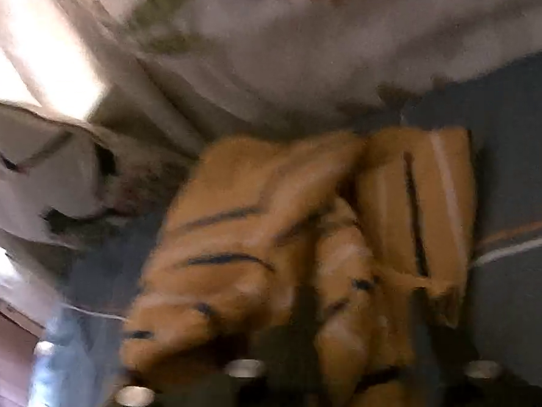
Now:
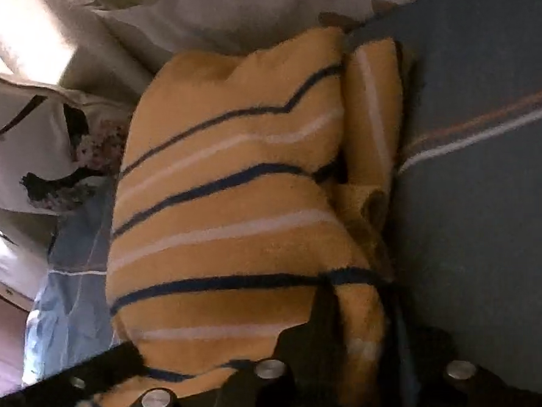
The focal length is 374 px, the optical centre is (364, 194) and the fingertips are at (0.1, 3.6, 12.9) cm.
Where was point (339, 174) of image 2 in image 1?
[422, 265]
